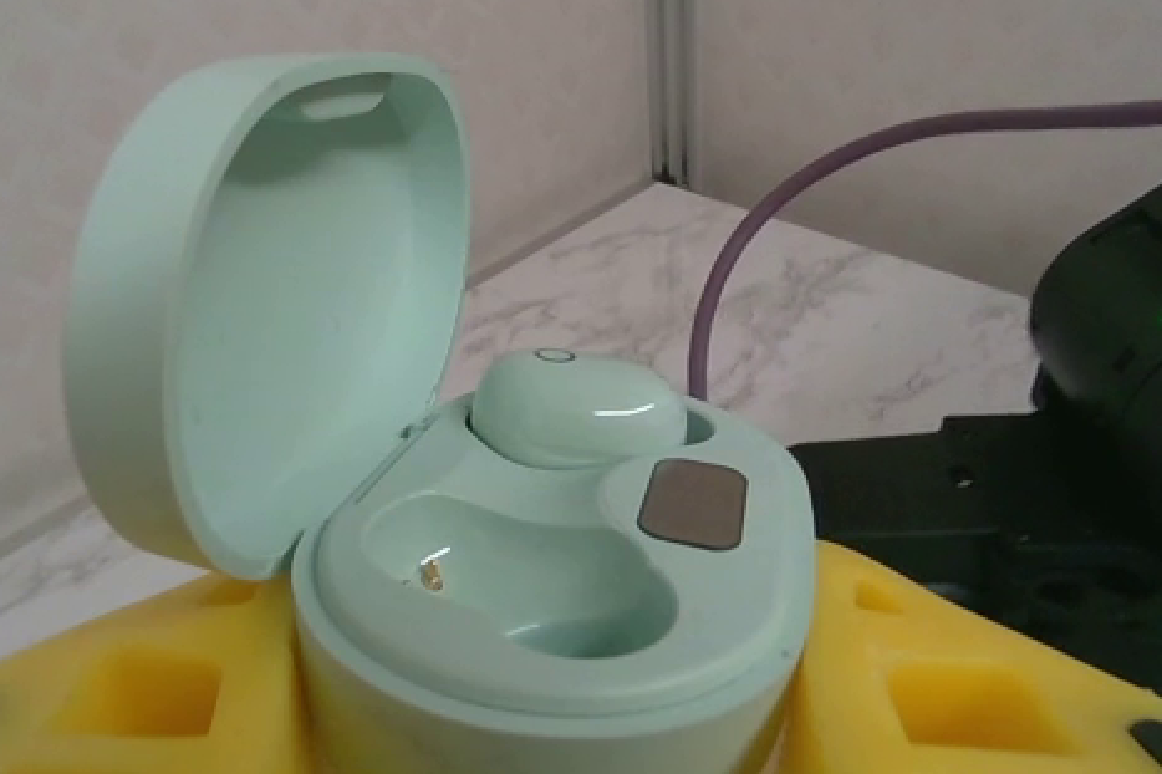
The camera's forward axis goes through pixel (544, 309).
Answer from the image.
- Please provide the camera-relative position of the mint green seated earbud as an (x, y, z) triple in mm, using the convention x right, y down, z forward.
= 2, 9, 92
- With axes x right, y down, z forward, give the vector in mm that goes from the camera to the lid.
= -24, -1, 85
